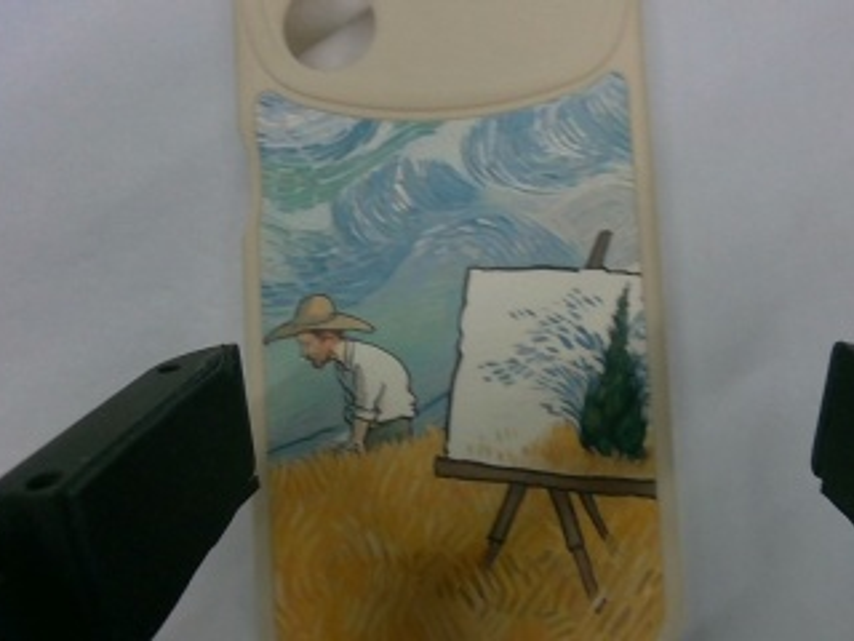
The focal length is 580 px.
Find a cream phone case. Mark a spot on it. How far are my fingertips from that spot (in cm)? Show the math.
Where the fingertips would meet: pixel (535, 359), depth ≈ 11.4 cm
Cream phone case: pixel (455, 367), depth ≈ 11.4 cm
Forward = object depth - fingertip depth = 11.4 - 11.4 = 0.0 cm
Right of the fingertips ≈ -1.6 cm
Down from the fingertips ≈ 0.2 cm
Total distance = √(forward² + right² + down²) = √(0.0² + (-1.6)² + 0.2²) = 1.6 cm
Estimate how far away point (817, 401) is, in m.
0.124
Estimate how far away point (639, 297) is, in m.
0.116
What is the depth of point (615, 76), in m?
0.118
